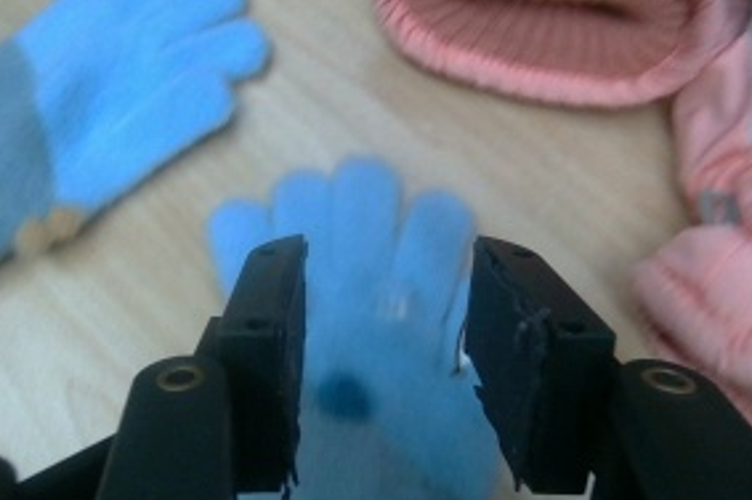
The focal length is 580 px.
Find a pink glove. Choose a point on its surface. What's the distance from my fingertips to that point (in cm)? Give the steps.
Where the fingertips would meet: pixel (376, 293), depth ≈ 11.2 cm
Pink glove: pixel (580, 22), depth ≈ 16.6 cm
Ahead = object depth - fingertip depth = 16.6 - 11.2 = 5.4 cm
Right of the fingertips ≈ 6.3 cm
Down from the fingertips ≈ -7.5 cm
Straight-line distance = sqrt(ahead^2 + right^2 + down^2) = sqrt(5.4^2 + 6.3^2 + (-7.5)^2) = 11.2 cm
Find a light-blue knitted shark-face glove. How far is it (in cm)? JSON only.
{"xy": [99, 94], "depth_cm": 17.8}
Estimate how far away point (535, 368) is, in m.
0.074
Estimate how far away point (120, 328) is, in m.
0.163
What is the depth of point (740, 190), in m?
0.145
